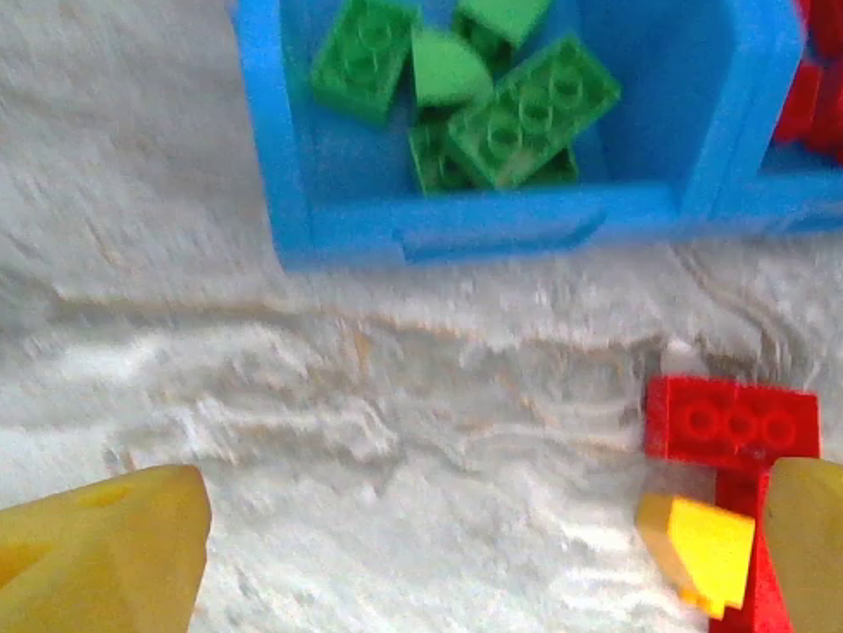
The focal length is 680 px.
How far ahead, along the approach direction, is the bright blue three-compartment plastic tray @ 485,225 from the gripper fingers, in cm? Digits only. Answer: 14.4
Which side would I find the red studded brick @ 731,421 on relative to my fingers, left or right? Answer: right
how far do the fingers have to go forward to get to the red studded brick @ 731,421
Measure in cm. Digits only. Answer: 13.8
Sideways adjustment for the bright blue three-compartment plastic tray @ 485,225, in cm? Digits only. Count right as positive. Answer: +0.1
